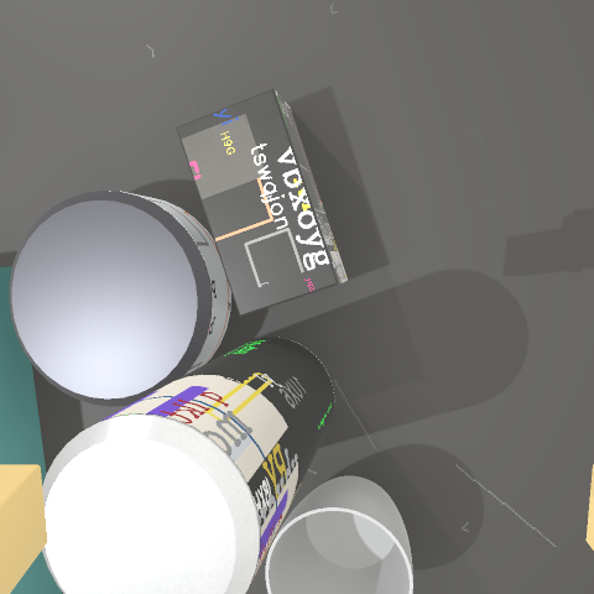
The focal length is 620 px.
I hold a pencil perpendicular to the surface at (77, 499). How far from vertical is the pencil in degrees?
0°
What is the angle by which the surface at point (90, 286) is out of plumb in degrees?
90°
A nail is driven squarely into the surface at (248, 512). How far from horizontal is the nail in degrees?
44°
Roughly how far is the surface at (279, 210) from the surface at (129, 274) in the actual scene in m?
0.06 m
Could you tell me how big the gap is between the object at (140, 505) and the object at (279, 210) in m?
0.01 m
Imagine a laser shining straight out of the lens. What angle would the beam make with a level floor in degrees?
78°
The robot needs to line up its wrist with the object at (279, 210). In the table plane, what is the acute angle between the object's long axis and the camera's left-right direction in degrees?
71°
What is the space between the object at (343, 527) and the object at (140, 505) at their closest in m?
0.01 m
